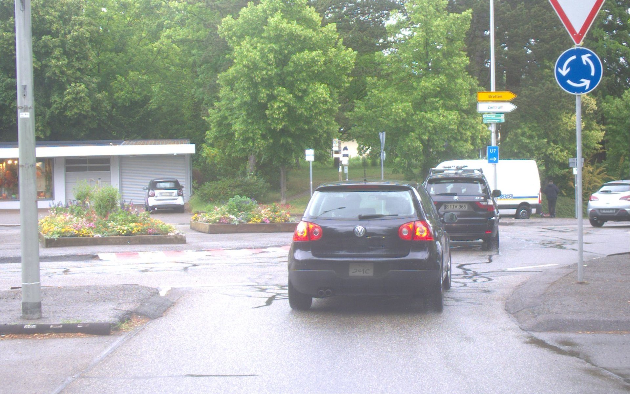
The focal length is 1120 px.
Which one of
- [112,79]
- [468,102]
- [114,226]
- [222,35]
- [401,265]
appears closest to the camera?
[401,265]

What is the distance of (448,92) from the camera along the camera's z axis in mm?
52832

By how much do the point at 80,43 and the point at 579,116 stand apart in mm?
32160

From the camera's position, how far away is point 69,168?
57180 millimetres

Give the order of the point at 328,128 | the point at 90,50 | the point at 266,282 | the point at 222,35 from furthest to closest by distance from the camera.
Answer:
1. the point at 90,50
2. the point at 222,35
3. the point at 328,128
4. the point at 266,282

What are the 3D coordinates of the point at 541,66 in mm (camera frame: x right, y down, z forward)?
(11717, -6403, 57507)

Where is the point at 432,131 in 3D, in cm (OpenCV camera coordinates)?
(541, -277, 5089)

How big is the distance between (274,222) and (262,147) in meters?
22.0

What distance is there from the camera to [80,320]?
11166 millimetres

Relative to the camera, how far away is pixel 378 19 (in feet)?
222

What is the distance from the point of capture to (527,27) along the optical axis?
55578mm

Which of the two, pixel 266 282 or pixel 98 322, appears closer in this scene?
pixel 98 322

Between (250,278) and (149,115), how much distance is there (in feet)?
186

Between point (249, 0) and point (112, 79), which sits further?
point (112, 79)

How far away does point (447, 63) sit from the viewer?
52381mm

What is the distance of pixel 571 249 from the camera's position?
23.2 m

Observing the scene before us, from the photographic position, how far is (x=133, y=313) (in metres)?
11.9

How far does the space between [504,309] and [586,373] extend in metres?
3.85

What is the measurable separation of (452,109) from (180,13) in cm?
2513

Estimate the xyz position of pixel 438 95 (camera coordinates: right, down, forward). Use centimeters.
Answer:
(581, -446, 5190)

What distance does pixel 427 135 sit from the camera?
50.9m

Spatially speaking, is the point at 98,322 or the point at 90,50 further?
the point at 90,50

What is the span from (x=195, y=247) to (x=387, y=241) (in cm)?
1196
